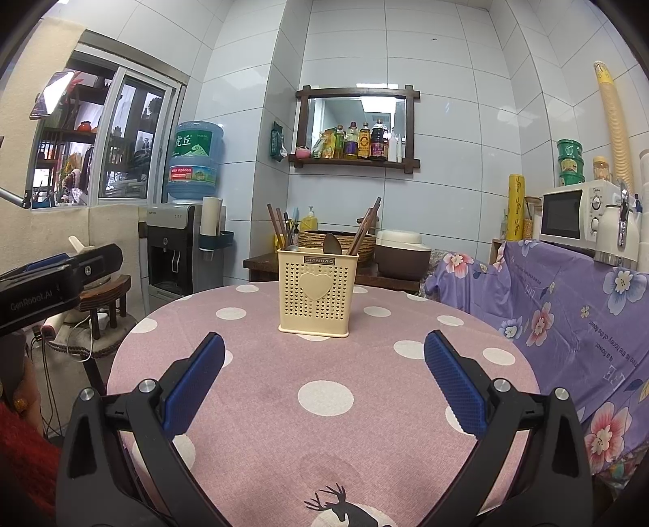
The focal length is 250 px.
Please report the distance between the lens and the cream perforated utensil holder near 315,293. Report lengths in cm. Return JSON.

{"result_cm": 43.4}

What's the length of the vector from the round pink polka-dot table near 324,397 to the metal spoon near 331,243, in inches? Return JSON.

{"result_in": 11.1}

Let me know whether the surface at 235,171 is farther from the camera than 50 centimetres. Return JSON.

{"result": true}

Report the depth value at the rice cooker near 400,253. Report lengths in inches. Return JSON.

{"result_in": 35.8}

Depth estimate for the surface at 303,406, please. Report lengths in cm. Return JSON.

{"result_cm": 25.5}

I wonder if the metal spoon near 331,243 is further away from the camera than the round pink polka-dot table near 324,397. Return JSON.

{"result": true}

